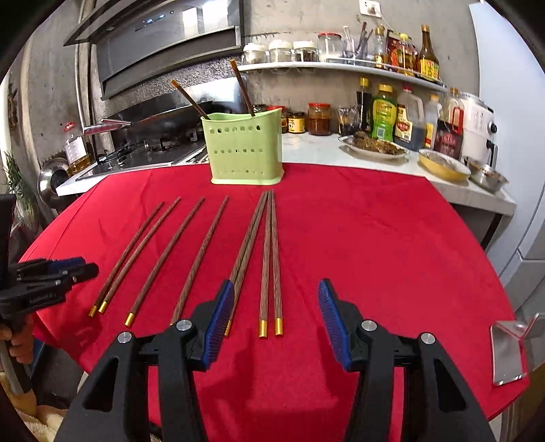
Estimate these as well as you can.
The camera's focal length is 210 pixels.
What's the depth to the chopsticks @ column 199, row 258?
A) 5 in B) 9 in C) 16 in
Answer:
B)
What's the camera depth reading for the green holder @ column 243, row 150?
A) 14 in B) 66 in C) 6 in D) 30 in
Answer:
A)
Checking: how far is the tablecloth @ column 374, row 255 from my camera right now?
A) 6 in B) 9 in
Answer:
B)
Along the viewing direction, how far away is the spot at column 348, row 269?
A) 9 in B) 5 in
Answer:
A)
